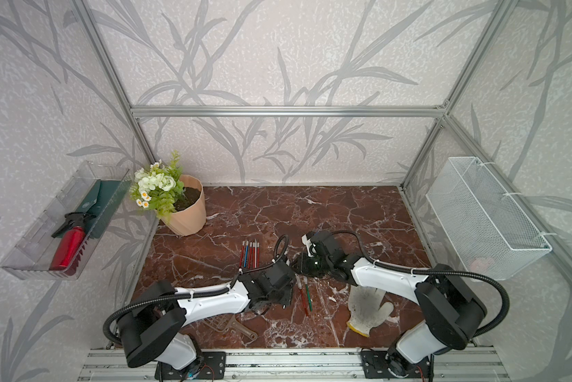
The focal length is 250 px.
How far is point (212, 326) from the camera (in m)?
0.824
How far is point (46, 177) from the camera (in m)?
0.635
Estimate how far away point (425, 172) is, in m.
1.133
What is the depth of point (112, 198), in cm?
69.2
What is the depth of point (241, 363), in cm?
76.5
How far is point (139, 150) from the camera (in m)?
1.067
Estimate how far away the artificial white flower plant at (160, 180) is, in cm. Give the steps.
Physical span: about 16.6 cm
Opposite edges: (137, 170), (183, 190)
Apparent span = sqrt((183 - 137)^2 + (190 - 170)^2) = 50 px
Depth = focal length * physical span / apparent span = 250 * 16.6 / 50 = 83.0 cm
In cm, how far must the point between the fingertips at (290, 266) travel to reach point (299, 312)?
15.3
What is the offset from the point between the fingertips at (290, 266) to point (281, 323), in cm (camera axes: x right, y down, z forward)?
-3.3, 17.5, -4.9
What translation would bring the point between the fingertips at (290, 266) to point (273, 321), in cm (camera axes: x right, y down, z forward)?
-6.0, 17.0, -4.6
